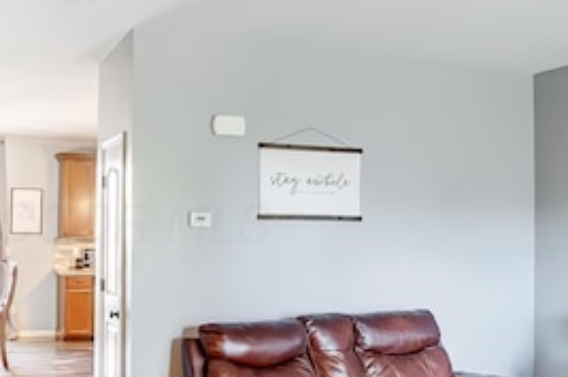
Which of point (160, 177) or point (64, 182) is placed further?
point (64, 182)

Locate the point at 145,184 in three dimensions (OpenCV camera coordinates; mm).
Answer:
(-864, -28, 3718)

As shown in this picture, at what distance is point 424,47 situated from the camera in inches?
179

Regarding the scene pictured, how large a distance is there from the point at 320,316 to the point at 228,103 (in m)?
1.49

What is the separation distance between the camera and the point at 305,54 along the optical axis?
439cm

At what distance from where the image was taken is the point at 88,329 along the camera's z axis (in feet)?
24.2

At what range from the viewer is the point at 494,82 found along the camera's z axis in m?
5.22

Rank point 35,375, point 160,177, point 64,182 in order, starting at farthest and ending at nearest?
point 64,182 → point 35,375 → point 160,177

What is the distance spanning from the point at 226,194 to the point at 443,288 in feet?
6.02

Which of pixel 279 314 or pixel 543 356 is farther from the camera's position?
pixel 543 356

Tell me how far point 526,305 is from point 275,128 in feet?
8.06

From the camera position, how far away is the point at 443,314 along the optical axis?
15.8 ft

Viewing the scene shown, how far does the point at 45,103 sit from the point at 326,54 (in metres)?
2.83

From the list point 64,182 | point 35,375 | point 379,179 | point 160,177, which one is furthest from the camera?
point 64,182

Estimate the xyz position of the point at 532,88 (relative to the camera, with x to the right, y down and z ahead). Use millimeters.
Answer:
(1820, -751, 5378)

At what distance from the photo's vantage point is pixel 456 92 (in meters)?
5.02

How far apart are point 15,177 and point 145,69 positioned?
462cm

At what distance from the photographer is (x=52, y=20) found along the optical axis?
11.4 feet

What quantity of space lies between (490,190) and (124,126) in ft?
9.31

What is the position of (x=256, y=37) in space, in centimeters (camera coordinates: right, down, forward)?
(-21, -99, 416)

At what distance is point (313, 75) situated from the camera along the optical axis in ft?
14.5

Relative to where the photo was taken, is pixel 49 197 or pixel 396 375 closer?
pixel 396 375

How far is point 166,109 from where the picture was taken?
381cm
